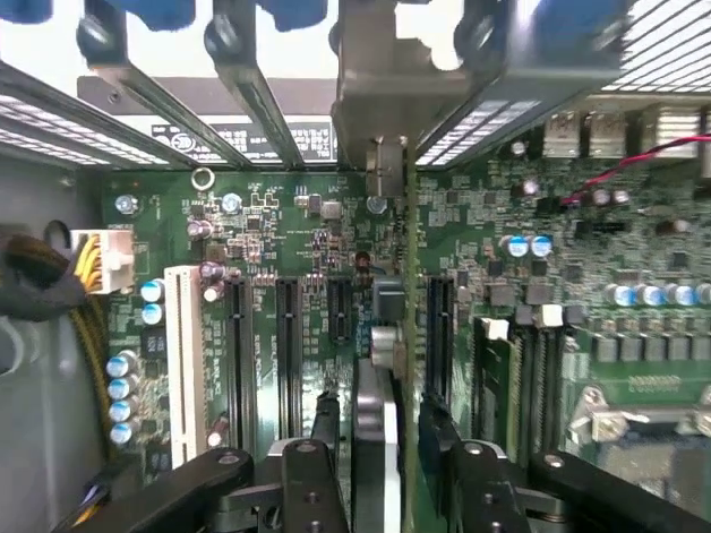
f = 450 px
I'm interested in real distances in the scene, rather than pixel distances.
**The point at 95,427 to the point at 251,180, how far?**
They're about 118 mm apart.

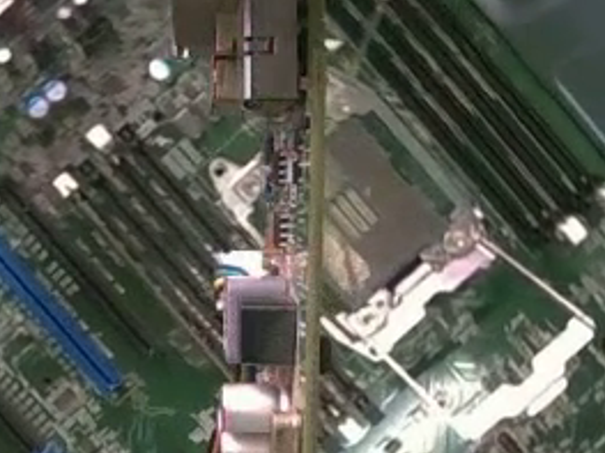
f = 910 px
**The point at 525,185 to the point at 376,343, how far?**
They're about 86 mm apart.

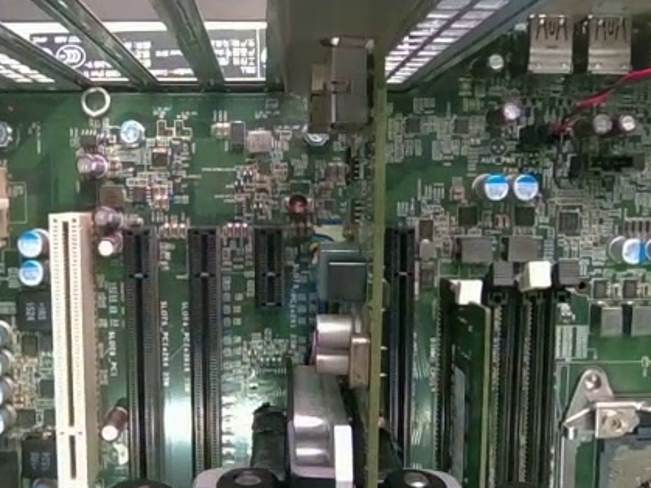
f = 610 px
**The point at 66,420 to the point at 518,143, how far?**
They're about 166 mm apart.

